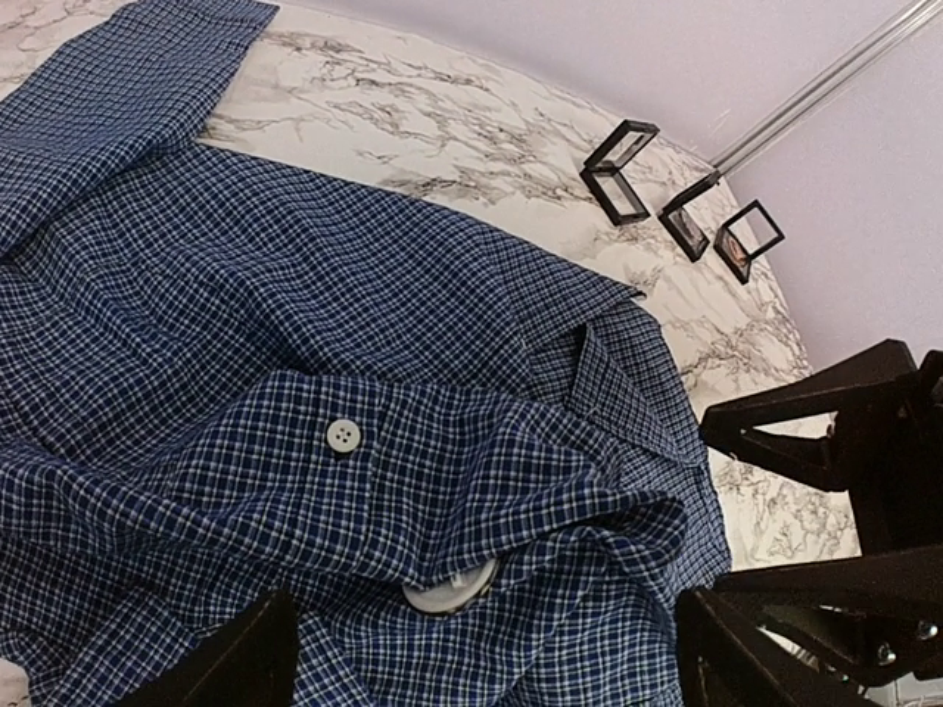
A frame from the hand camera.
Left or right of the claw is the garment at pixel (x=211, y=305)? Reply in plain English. To bring the tool in line with the garment at pixel (x=211, y=305), nudge it left.
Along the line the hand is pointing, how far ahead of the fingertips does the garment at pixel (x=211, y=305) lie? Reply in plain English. Looking down the gripper's axis, the fingertips are behind the garment at pixel (x=211, y=305) by 15.0 cm.
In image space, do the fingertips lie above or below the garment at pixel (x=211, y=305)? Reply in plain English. The fingertips appear below the garment at pixel (x=211, y=305) in the photo.
